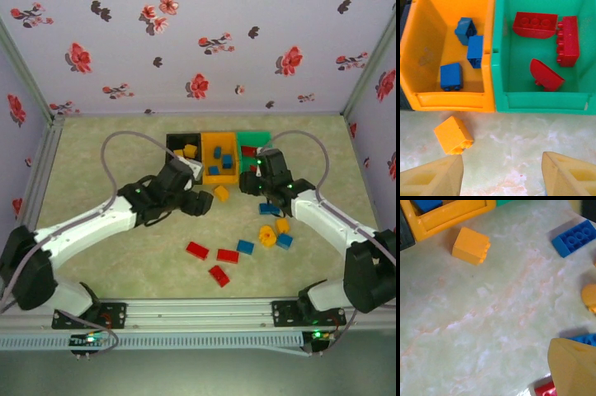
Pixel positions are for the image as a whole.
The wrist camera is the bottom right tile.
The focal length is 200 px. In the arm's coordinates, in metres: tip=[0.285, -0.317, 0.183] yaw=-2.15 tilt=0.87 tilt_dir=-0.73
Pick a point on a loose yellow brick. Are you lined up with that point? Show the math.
Loose yellow brick: at (471, 245)
Going straight down, the gripper lands at: (448, 340)
Error right in the image ≈ 0.022 m
Error up in the image ≈ 0.114 m
Image right, in the arm's axes = (cos(yaw), sin(yaw)) = (cos(-2.15), sin(-2.15)) = (-0.547, -0.837)
Image up, in the arm's axes = (-sin(yaw), cos(yaw)) = (0.837, -0.547)
Move = error right × image right + error up × image up = 0.022 × (-0.547, -0.837) + 0.114 × (0.837, -0.547) = (0.083, -0.081) m
New position = tip + move = (0.285, -0.317) + (0.083, -0.081) = (0.368, -0.398) m
Distance to move = √(0.083² + (-0.081)²) = 0.116 m
Lined up (within 0.02 m)? 0.116 ≥ 0.02, so no
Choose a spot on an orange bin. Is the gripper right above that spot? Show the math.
Orange bin: at (453, 208)
Going straight down, the gripper lands at: (448, 340)
Error right in the image ≈ -0.004 m
Error up in the image ≈ 0.155 m
Image right, in the arm's axes = (cos(yaw), sin(yaw)) = (cos(-2.15), sin(-2.15)) = (-0.547, -0.837)
Image up, in the arm's axes = (-sin(yaw), cos(yaw)) = (0.837, -0.547)
Move = error right × image right + error up × image up = -0.004 × (-0.547, -0.837) + 0.155 × (0.837, -0.547) = (0.132, -0.081) m
New position = tip + move = (0.285, -0.317) + (0.132, -0.081) = (0.417, -0.398) m
Distance to move = √(0.132² + (-0.081)²) = 0.155 m
Lined up (within 0.02 m)? 0.155 ≥ 0.02, so no
